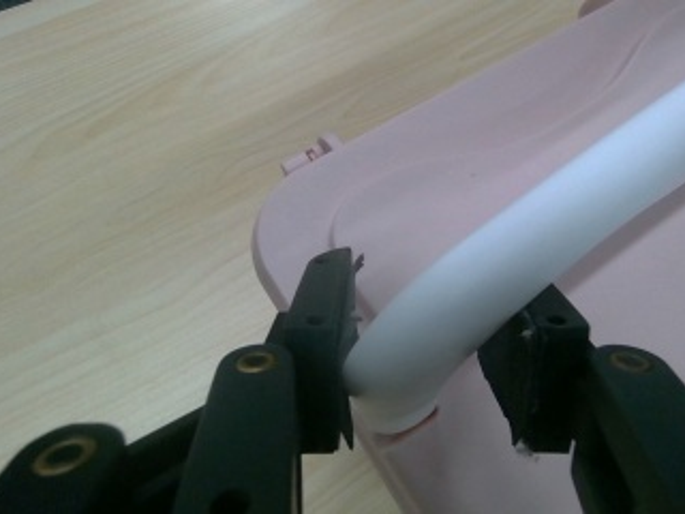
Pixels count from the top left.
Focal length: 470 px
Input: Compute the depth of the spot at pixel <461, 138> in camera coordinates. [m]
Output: 0.143
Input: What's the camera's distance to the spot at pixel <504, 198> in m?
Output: 0.132
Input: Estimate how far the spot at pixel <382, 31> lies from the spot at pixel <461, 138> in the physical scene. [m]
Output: 0.233
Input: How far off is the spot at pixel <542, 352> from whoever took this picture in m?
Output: 0.073
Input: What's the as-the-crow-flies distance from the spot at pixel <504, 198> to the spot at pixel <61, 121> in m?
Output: 0.295
